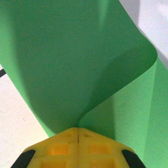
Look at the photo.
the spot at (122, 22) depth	105 mm
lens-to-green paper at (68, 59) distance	97 mm
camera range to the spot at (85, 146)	68 mm
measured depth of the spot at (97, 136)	78 mm
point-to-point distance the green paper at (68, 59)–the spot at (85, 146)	57 mm
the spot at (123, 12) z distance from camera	105 mm
